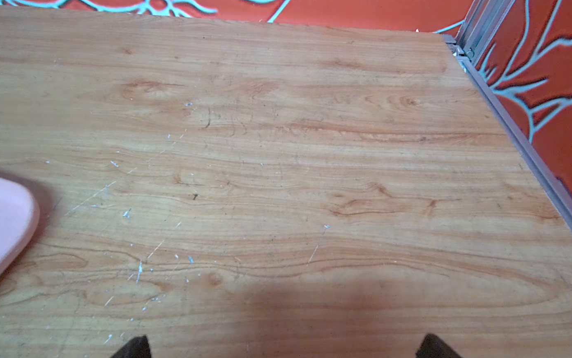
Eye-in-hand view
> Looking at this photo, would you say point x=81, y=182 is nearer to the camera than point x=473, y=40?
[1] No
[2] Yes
[2] Yes
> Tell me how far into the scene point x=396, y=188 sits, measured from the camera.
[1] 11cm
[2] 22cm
[2] 22cm
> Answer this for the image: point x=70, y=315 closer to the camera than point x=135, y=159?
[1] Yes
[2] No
[1] Yes
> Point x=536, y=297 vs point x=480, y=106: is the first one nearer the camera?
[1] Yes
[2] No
[1] Yes
